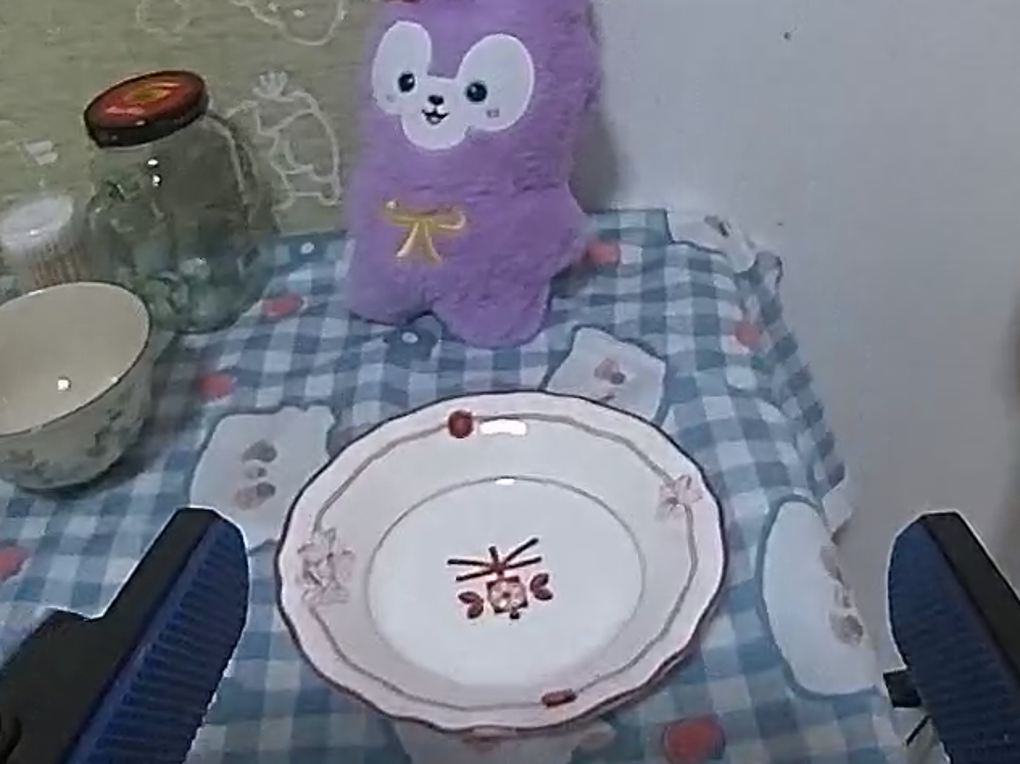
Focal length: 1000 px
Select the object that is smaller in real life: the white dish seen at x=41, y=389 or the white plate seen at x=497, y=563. The white dish
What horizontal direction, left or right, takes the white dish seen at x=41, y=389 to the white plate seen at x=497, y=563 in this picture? Right
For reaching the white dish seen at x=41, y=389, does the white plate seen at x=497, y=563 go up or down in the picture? Up
